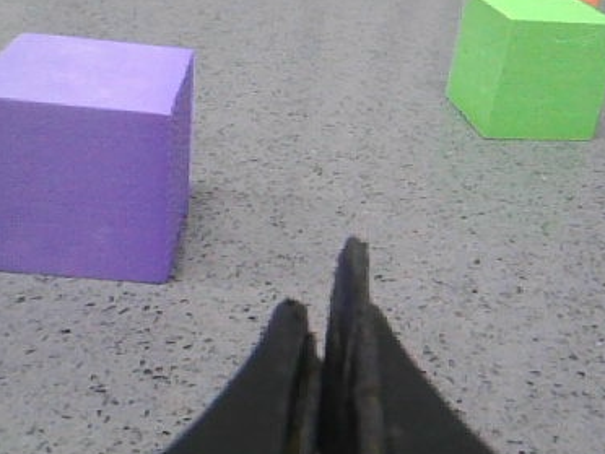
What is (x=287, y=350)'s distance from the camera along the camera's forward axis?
105 millimetres

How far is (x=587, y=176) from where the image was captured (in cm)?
36.9

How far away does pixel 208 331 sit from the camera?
0.242 meters

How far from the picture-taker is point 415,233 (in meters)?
0.306

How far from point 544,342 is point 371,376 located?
174 mm

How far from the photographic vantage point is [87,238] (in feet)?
0.828

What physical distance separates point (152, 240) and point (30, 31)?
269mm

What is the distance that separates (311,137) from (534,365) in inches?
6.70

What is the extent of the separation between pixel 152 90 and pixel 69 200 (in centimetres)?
4.2

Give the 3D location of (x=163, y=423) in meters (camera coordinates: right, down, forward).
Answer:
(-0.035, 0.050, 0.208)

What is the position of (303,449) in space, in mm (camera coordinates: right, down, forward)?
(0, 25, 91)

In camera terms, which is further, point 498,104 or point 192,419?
point 498,104

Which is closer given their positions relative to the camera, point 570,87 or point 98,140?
point 98,140

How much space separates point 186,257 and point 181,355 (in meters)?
0.051

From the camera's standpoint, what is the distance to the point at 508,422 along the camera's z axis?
0.724ft

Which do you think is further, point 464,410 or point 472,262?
point 472,262

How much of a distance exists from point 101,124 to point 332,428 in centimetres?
15.0

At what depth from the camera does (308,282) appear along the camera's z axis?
27.0cm

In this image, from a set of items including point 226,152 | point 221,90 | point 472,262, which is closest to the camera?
point 472,262

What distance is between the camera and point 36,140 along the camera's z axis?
236 millimetres

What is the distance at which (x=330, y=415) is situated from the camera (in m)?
0.110

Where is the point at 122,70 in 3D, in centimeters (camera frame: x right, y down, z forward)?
(-5.8, -5.1, 25.8)

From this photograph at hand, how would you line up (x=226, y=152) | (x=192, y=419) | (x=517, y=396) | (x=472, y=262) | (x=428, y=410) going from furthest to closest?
(x=226, y=152)
(x=472, y=262)
(x=517, y=396)
(x=192, y=419)
(x=428, y=410)
